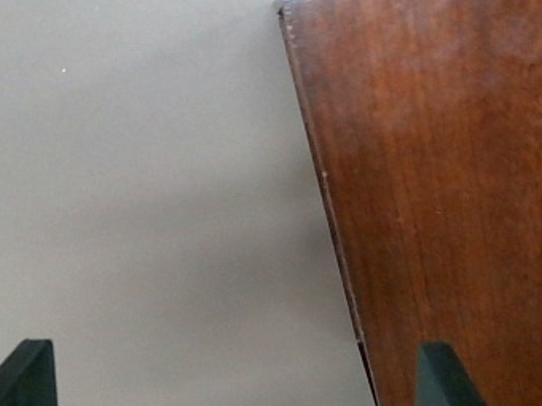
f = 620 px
At what distance from the camera does the point at x=341, y=239 appear?
1. 60.0 cm
2. 37.7 cm
Answer: 2. 37.7 cm
How far apart, point to point, are the point at x=386, y=293 and the point at x=370, y=226?
1. 2.8 cm
2. 4.4 cm
Answer: 2. 4.4 cm
How far from the camera would you say the point at x=386, y=293 is?
1. 38.7 cm
2. 77.3 cm
Answer: 1. 38.7 cm
Can you estimate how far the point at x=341, y=239 is from the point at x=498, y=155?
1. 30.7 cm
2. 17.9 cm
3. 10.4 cm
4. 6.1 cm
Answer: 3. 10.4 cm
depth of the point at x=370, y=226
1. 19.4 cm
2. 5.2 cm
3. 37.5 cm
4. 10.1 cm
Answer: 3. 37.5 cm
Does the point at x=3, y=268 fall at a range of less than 30 cm from the camera?
1. Yes
2. No
Answer: 2. No
Compute the depth of the point at x=533, y=109 in camera coordinates.
1. 349.6 cm
2. 163.6 cm
3. 35.9 cm
4. 76.6 cm
Answer: 3. 35.9 cm
Camera-to-point at x=384, y=69 range?
1. 162.3 cm
2. 35.1 cm
3. 16.3 cm
4. 75.4 cm
Answer: 2. 35.1 cm
